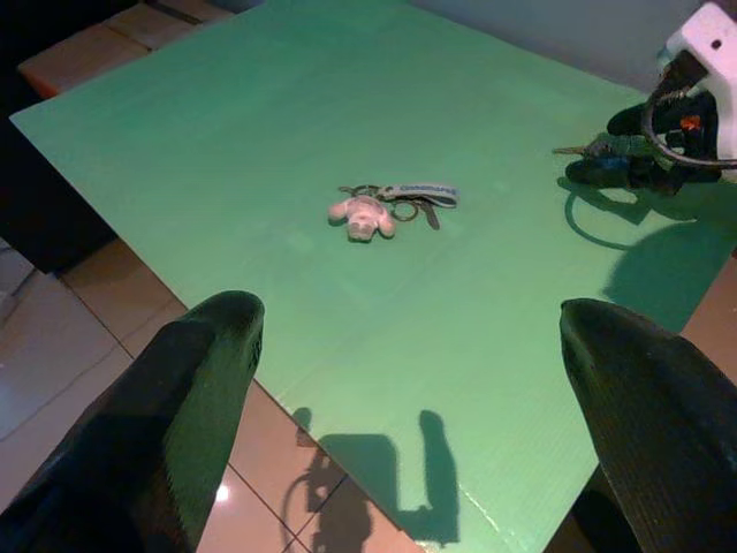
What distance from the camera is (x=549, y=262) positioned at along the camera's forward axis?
0.347 m

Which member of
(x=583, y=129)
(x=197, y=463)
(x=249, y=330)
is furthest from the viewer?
(x=583, y=129)

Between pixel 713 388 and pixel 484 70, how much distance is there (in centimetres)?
49.5

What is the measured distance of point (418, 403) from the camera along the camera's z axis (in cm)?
28.8

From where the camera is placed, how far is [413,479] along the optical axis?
26.3cm

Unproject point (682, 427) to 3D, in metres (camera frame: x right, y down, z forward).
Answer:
(0.041, 0.019, 0.063)

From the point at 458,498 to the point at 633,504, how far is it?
201 millimetres

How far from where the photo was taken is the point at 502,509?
0.836ft

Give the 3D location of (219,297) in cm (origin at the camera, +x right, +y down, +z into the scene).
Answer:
(-3.2, 0.3, 9.7)

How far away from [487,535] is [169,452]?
23.5 centimetres

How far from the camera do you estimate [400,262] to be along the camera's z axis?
0.349 m

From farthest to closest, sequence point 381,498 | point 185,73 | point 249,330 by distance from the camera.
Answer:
point 185,73 → point 381,498 → point 249,330

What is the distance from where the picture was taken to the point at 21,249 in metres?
0.905

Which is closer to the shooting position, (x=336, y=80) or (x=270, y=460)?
(x=336, y=80)

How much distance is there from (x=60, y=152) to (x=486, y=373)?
0.425 metres

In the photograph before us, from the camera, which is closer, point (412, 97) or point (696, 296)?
point (696, 296)

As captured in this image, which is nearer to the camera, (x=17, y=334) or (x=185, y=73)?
(x=185, y=73)

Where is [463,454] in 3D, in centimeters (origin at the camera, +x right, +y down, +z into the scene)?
(5.2, 10.0, 27.1)

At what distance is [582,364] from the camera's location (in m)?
0.092

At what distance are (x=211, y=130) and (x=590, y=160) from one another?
0.340m

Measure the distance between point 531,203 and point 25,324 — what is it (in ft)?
3.336

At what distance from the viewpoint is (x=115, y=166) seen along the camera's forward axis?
0.419 meters

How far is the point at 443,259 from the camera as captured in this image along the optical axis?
349mm
